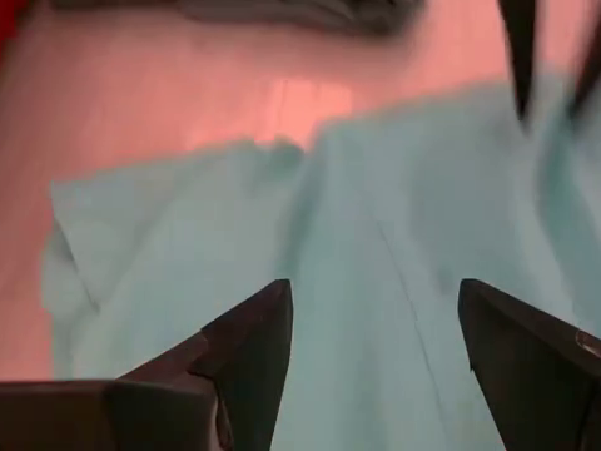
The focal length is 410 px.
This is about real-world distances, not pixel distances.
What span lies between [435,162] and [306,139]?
0.08 m

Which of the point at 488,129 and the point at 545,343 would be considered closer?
the point at 545,343

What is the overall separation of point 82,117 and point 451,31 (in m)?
0.27

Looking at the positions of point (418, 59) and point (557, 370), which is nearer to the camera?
point (557, 370)

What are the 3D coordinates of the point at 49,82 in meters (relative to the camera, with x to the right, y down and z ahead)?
(-0.177, -0.102, 0.304)

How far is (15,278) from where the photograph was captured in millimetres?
240

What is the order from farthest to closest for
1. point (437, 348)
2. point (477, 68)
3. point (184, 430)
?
point (477, 68) → point (437, 348) → point (184, 430)

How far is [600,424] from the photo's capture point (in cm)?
5.2

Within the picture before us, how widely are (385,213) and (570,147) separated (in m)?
0.13

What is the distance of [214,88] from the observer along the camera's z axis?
0.29 m

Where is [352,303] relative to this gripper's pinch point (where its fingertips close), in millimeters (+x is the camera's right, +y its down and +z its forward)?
(7, 21, 104)

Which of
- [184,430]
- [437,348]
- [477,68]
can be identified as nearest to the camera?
[184,430]

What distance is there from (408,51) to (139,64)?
195 millimetres

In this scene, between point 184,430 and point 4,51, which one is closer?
point 184,430

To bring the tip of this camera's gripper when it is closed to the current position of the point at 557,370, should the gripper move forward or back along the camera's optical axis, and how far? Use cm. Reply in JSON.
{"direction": "back", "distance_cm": 4.7}

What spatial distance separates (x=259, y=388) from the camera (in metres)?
0.08

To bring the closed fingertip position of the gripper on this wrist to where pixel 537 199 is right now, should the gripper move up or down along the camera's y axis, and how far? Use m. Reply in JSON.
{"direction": "up", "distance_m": 0.035}

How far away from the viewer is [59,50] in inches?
12.49

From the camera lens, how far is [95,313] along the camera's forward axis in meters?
0.23

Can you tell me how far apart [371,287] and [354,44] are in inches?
7.26

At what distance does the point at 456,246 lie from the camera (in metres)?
0.22

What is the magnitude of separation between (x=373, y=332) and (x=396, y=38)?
8.47 inches

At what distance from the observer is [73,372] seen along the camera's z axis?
0.703 ft

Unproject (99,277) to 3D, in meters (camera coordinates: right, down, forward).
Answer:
(-0.111, 0.029, 0.235)

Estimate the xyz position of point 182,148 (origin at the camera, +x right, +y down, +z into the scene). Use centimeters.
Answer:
(-7.5, -5.0, 26.9)

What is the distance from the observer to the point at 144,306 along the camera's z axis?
8.88 inches

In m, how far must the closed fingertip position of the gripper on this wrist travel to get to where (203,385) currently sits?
0.06
